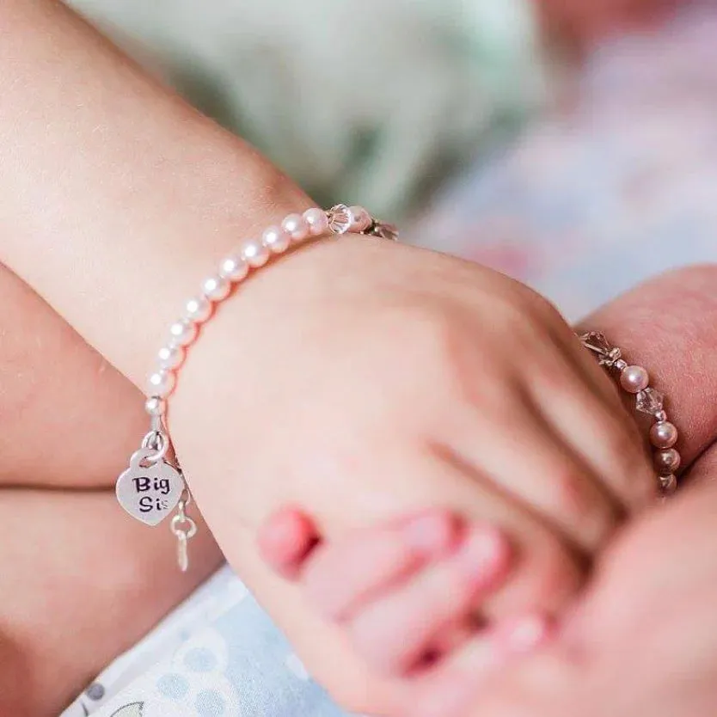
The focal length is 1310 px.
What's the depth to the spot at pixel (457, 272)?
20.3 cm.
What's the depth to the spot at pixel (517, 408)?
18.2 cm.
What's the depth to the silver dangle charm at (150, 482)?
21.6 cm.
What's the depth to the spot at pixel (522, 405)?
18.4 cm.
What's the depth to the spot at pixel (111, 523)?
25.7 cm.
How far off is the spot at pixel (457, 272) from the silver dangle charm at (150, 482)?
6.1 cm.
